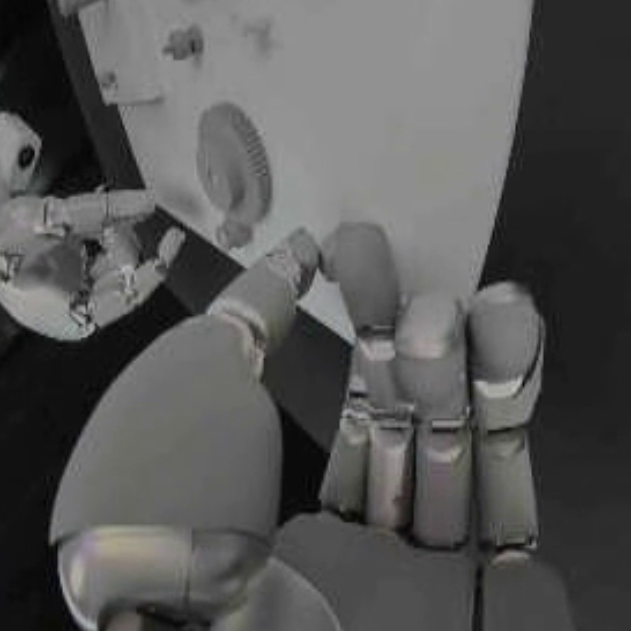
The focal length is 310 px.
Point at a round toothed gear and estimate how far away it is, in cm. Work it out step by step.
Pixel: (232, 158)
Opposite edges: (217, 104), (251, 238)
Size in the image = √((251 − 217)² + (238 − 104)²) = 138 px
True size ≈ 7.6 cm
Distance = focal length × true size ÷ size in the image = 310 × 7.6 ÷ 138 = 17.1 cm
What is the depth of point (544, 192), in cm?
8.0
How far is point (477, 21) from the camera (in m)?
0.064
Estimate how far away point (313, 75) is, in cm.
11.1
